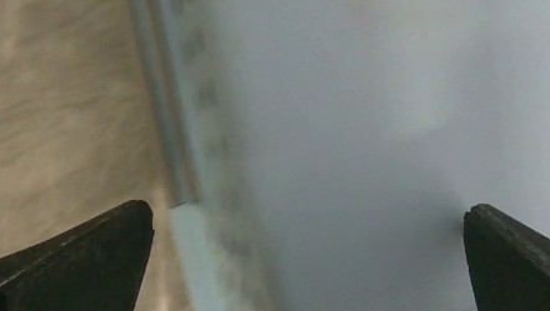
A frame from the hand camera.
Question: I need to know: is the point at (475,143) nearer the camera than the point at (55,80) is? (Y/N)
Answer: Y

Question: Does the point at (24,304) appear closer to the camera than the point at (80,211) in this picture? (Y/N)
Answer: Y

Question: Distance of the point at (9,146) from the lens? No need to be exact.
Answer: About 8 inches.

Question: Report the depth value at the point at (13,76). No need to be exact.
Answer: Somewhere near 8 inches.

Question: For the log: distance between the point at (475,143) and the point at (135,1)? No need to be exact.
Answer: I get 5 inches.

